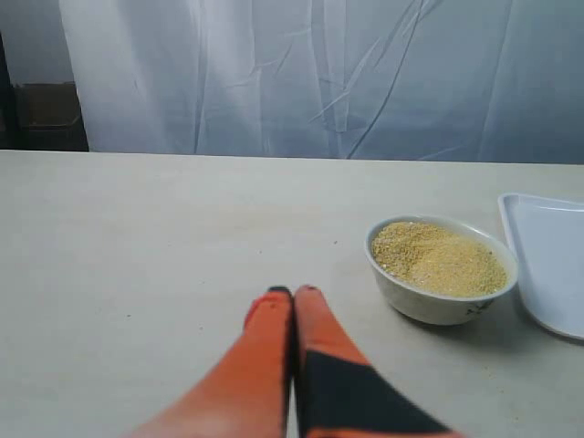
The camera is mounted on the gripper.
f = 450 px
closest to cam between the tray at pixel (553, 260) and the bowl at pixel (429, 301)? Answer in a sentence. The bowl is nearer the lens.
Is the spot at (498, 222) farther from the camera than the spot at (506, 151), or is it the other way around? Answer in a sentence. The spot at (506, 151) is farther.
Is the spot at (253, 40) in excess of 300 millimeters from the lens? Answer yes or no. yes
Give the depth of the spot at (222, 17) relative to the camera. I need it in mm. Answer in a sentence. Its depth is about 732 millimeters.
What distance separates the spot at (415, 387) from the camera in mm? Tell me briefly. Estimated at 340 millimeters.
Let me know the depth of the spot at (581, 134). I need it in mm. Answer in a sentence. It's roughly 773 millimeters from the lens.
What's the distance to the spot at (444, 19) from the camera position in mm? Answer in a sentence. It's 706 millimeters away.
